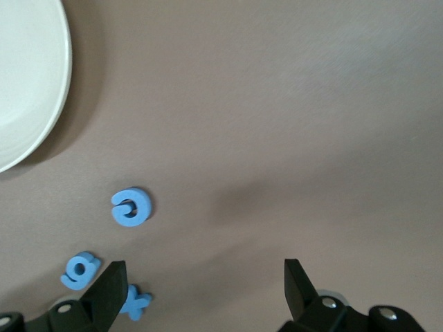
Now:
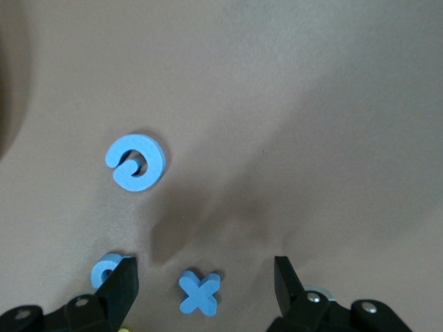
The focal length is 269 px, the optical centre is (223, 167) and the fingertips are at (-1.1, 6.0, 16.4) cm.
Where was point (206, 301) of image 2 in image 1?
[135, 310]
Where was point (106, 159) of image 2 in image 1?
[111, 199]
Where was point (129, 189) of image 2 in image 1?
[119, 222]
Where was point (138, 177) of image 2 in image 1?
[127, 217]
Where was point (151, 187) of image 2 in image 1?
[135, 226]
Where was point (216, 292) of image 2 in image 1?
[144, 307]
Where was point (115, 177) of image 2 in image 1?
[113, 211]
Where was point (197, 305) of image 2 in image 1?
[128, 310]
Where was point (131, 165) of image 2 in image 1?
[126, 208]
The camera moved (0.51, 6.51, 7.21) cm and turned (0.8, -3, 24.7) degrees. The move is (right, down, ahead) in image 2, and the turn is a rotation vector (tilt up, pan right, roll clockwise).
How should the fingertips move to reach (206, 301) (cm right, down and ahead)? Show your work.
Match in image 1: (135, 310)
Lens distortion: small
Without the rotation = (135, 310) rotated by (-0.8, 3, -24.7) degrees = (217, 334)
Shift in y = 334 - 301 = 33 px
Pixels from centre = 334 - 167 = 167 px
Depth = (focal length · move down - pixels from centre · move ahead) / shift = (269 · 6.51 - 167 · 7.21) / 33 = (1751.19 - 1204.07) / 33 = 547.12 / 33 = 16.6 cm
Right of the camera ≈ -1.0 cm
Down from the camera ≈ 8.4 cm
Offset = (right, down, depth) - fingertips = (-1.0, 8.4, 16.6) - (-1.1, 6.0, 16.4) = (0.1, 2.4, 0.2) cm
Between the fingers? no
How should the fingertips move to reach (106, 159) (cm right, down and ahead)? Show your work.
Match in image 1: (111, 199)
Lens distortion: small
Without the rotation = (111, 199) rotated by (-0.8, 3, -24.7) degrees = (150, 242)
Shift in y = 242 - 159 = 83 px
Pixels from centre = 242 - 167 = 75 px
Depth = (focal length · move down - pixels from centre · move ahead) / shift = (269 · 6.51 - 75 · 7.21) / 83 = (1751.19 - 540.75) / 83 = 1210.44 / 83 = 14.6 cm
Right of the camera = (x - centre x) · depth / focal length = (106 - 223) · 14.6 / 269 = -6.4 cm
Down from the camera = (y - centre y) · depth / focal length = (159 - 167) · 14.6 / 269 = -0.4 cm
Offset = (right, down, depth) - fingertips = (-6.4, -0.4, 14.6) - (-1.1, 6.0, 16.4) = (-5.3, -6.4, -1.8) cm
Between the fingers? no
